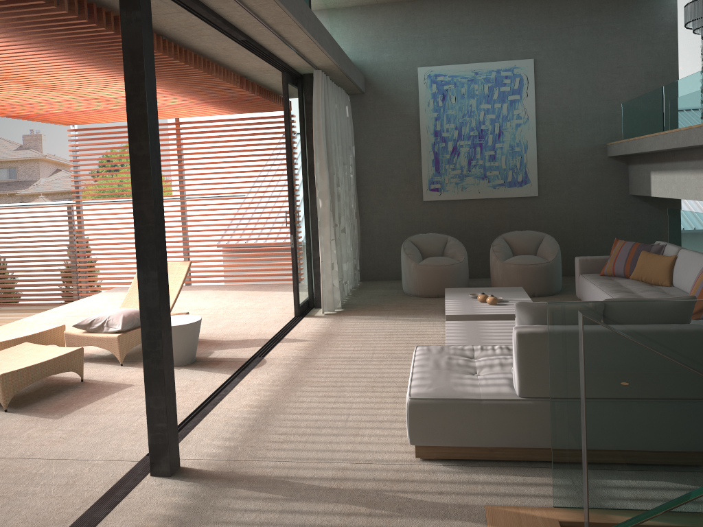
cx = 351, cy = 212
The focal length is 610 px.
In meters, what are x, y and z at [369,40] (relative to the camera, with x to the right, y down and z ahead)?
(0.28, -2.67, 9.41)

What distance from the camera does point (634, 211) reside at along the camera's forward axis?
897 cm

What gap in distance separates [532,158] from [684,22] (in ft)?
9.07

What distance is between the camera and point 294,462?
136 inches

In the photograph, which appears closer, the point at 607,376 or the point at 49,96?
the point at 607,376

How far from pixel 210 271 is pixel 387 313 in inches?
158

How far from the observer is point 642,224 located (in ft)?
29.4

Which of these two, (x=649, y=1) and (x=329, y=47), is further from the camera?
(x=649, y=1)

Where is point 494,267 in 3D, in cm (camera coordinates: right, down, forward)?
(190, 73, 804)

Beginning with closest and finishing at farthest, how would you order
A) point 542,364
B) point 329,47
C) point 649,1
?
point 542,364
point 329,47
point 649,1

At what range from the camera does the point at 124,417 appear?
170 inches

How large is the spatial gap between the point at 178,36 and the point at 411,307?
4124 millimetres

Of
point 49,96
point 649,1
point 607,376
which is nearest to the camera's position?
point 607,376

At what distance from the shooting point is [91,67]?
5.66 meters

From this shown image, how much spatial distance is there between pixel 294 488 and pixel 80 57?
399cm

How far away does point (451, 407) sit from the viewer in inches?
131

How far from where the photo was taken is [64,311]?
27.6 ft

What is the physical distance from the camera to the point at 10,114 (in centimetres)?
852

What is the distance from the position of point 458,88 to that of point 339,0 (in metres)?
2.23

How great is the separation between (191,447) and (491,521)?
189 cm

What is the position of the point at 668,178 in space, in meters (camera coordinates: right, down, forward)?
(3.86, -0.41, 7.39)

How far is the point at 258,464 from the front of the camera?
3449 millimetres
